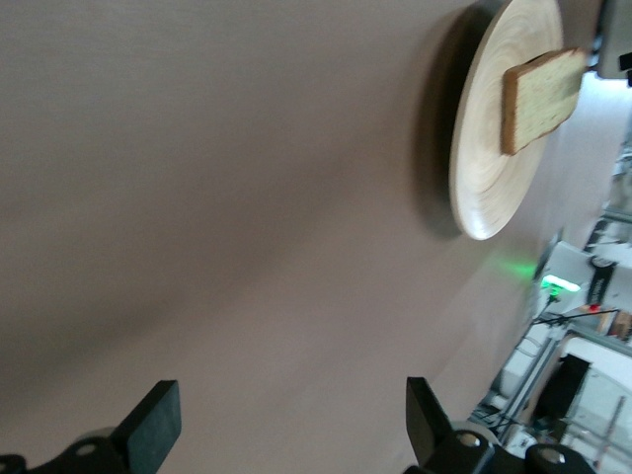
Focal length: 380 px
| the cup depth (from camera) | can't see any cup |
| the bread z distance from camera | 49.1cm |
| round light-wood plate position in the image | (489, 168) |
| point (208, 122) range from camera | 23.3cm |
